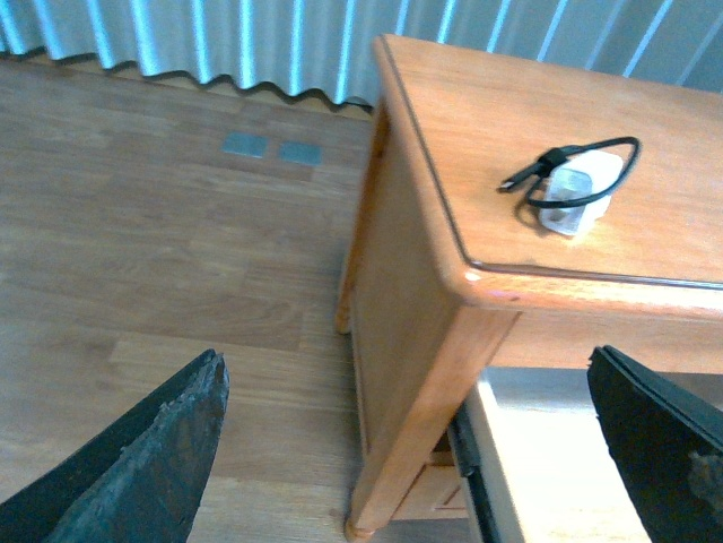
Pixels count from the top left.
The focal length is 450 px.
Is the drawer @ <546, 417> inside 300mm of the manipulator's finger tips?
1. No 2. Yes
=> 1.
